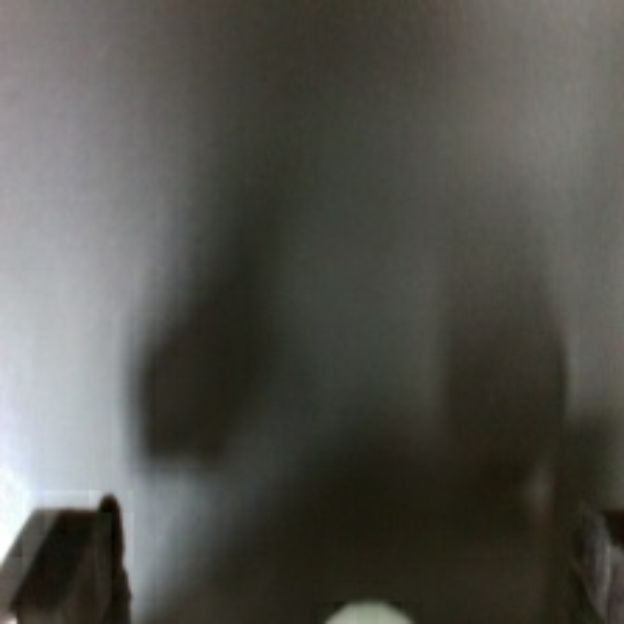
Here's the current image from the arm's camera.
The estimated depth of the point at <218, 98> from the camera is 7.7 cm.
Measured point to point, the point at <388, 461> and the point at <204, 96> are 5.4 cm apart.
The direct distance between the point at <422, 341> and the point at <305, 363> works out to 2.3 cm.
The point at <93, 444> lies at roughly 9.0 cm from the camera.
Looking through the camera, the point at <146, 263> is about 8.3 cm away.
The camera sees the point at <388, 461> at a depth of 9.3 cm.
